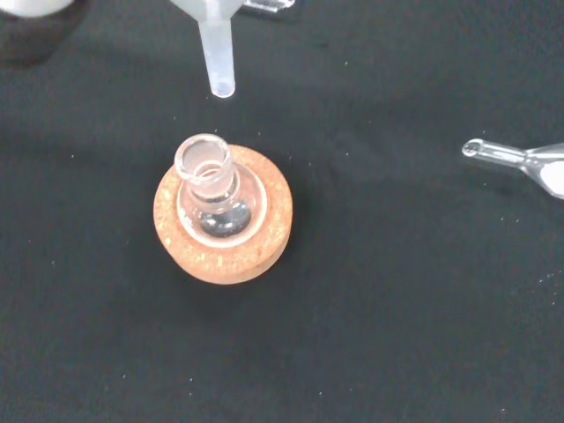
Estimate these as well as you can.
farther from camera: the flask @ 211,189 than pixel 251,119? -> No.
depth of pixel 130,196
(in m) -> 0.333
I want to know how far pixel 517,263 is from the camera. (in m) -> 0.328
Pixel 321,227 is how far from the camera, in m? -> 0.331
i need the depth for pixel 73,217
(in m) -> 0.328
